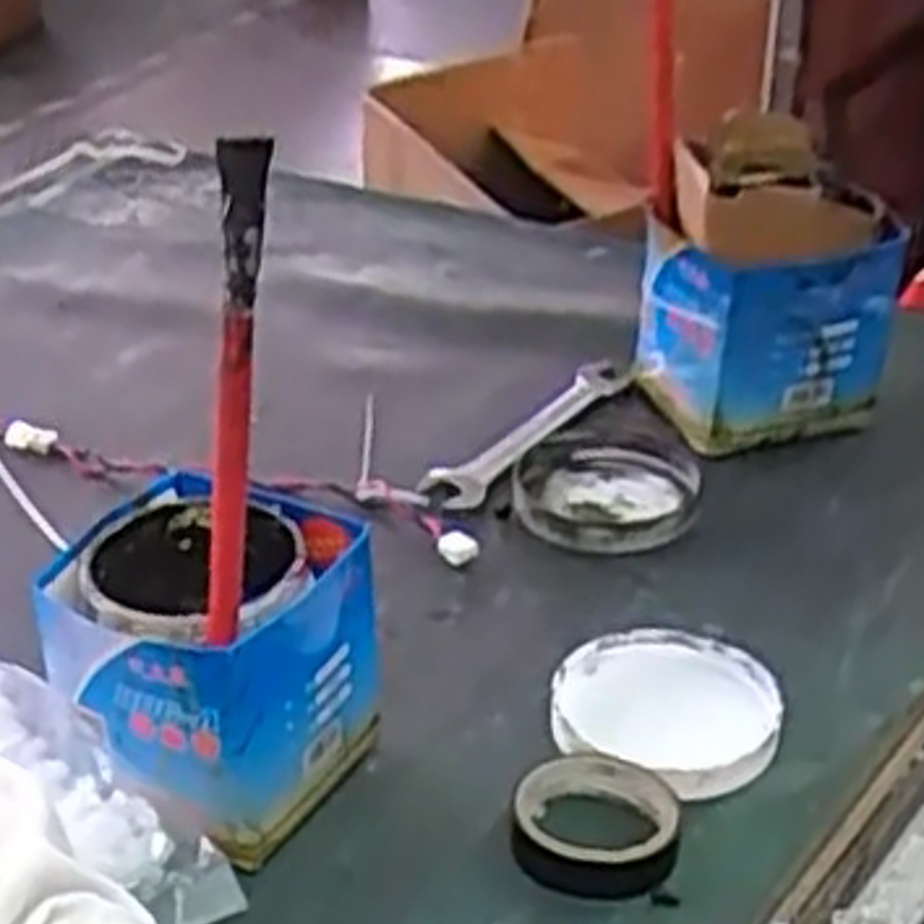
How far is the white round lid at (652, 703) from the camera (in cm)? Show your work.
Edge pixels: (548, 713), (784, 713)
True span ~ 9.3 cm
Span in the image = 784 - 548 = 236 px
Focal length ~ 1640 px
Distance from the camera = focal length * true span / span in the image = 1640 * 9.3 / 236 = 64.6 cm
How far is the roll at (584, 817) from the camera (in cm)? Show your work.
Edge pixels: (509, 826), (680, 826)
True span ~ 6.3 cm
Span in the image = 680 - 509 = 171 px
Distance from the camera = focal length * true span / span in the image = 1640 * 6.3 / 171 = 60.4 cm
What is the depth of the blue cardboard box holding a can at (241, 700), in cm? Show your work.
Edge pixels: (107, 512), (366, 757)
True span ~ 13.5 cm
Span in the image = sqrt((366 - 107)**2 + (757 - 512)**2) = 357 px
Distance from the camera = focal length * true span / span in the image = 1640 * 13.5 / 357 = 62.0 cm
